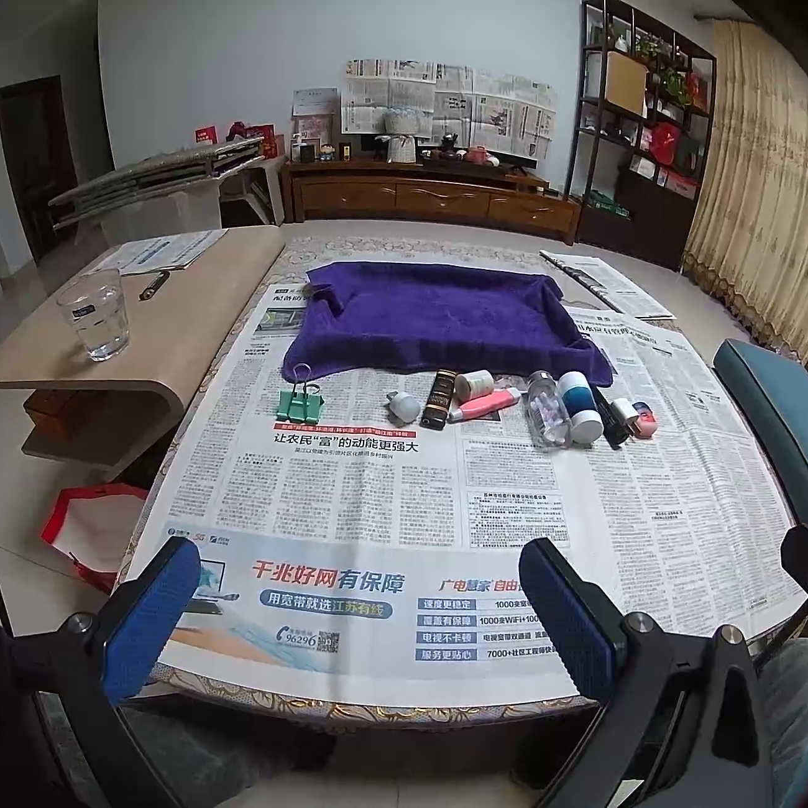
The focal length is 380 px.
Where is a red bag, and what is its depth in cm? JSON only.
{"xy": [87, 534], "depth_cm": 50.0}
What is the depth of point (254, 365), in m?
0.425
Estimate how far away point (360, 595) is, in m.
0.252
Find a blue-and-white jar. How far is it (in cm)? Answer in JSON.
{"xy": [578, 404], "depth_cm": 33.8}
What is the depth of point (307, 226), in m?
2.002
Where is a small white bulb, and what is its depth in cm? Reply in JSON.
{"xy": [403, 404], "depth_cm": 35.3}
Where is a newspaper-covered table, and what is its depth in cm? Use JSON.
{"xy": [367, 485], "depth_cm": 31.5}
